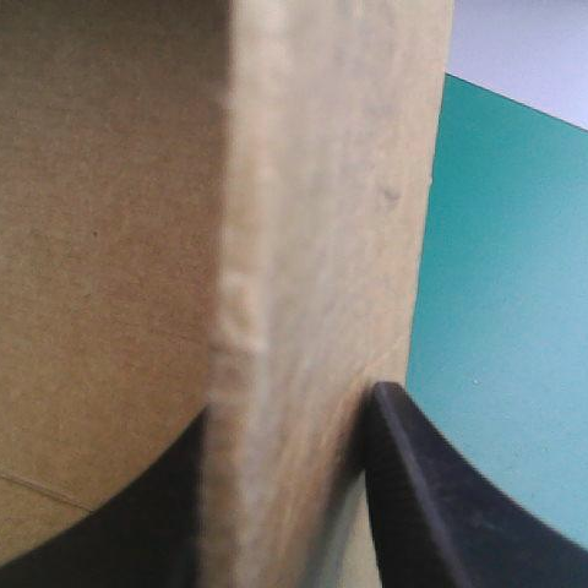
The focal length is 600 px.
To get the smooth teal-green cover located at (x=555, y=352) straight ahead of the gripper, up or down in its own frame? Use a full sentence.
For pointing at the smooth teal-green cover located at (x=555, y=352), the required vertical shift in the gripper frame is down.

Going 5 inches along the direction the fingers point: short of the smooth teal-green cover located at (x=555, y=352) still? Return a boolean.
True

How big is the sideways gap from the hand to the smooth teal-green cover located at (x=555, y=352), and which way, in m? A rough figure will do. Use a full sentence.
With respect to the gripper tips, the lateral displacement of the smooth teal-green cover located at (x=555, y=352) is 0.19 meters right.

